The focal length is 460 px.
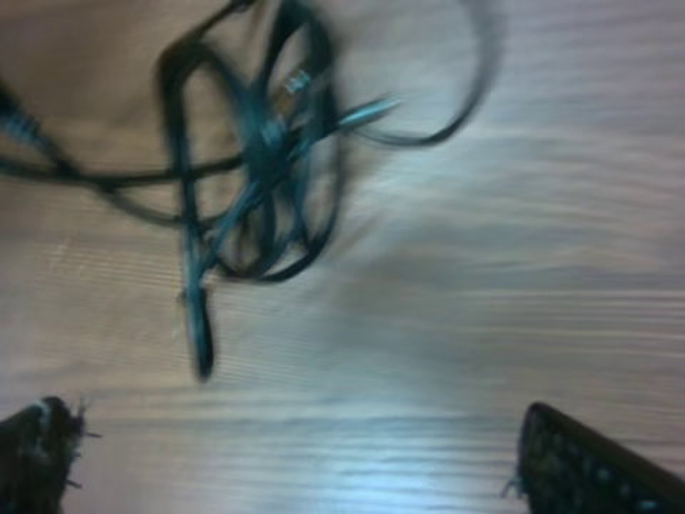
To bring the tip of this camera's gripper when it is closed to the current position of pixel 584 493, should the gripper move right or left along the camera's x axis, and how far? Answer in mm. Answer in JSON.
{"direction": "right", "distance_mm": 48}

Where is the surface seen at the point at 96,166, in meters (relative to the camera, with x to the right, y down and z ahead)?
(-0.160, -0.059, 0.288)

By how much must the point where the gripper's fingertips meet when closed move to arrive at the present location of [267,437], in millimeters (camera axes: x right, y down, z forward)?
(-40, 82, 200)

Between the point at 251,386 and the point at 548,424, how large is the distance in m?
0.229

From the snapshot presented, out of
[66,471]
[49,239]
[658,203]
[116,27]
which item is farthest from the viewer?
[49,239]

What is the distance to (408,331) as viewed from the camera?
276 mm

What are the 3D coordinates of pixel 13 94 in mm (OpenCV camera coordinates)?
(-220, -109, 289)

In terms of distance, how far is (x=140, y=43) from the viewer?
276mm

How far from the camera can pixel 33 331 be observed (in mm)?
307

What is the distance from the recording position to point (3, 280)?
30.6 cm

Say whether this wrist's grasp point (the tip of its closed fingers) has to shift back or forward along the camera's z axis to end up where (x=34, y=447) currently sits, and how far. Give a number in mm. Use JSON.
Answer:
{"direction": "back", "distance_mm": 20}

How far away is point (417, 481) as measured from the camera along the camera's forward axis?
286 millimetres

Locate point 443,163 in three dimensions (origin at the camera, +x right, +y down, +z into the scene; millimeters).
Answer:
(56, -52, 263)

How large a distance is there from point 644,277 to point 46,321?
1.215 ft

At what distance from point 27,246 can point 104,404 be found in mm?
122

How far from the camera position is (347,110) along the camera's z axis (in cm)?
26.6

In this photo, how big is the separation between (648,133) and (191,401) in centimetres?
30.6

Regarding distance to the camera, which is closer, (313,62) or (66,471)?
(66,471)

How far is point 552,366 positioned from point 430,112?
0.158 m

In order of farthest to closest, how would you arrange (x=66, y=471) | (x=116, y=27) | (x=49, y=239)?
(x=49, y=239) → (x=116, y=27) → (x=66, y=471)

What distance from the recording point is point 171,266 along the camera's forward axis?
28.9 cm

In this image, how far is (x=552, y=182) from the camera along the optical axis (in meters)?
0.258

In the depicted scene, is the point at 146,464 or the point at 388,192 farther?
the point at 146,464

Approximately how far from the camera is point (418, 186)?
0.873 feet

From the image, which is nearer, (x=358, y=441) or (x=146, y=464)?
(x=358, y=441)

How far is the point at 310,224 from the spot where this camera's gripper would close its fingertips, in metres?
0.190

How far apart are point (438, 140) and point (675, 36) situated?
0.404ft
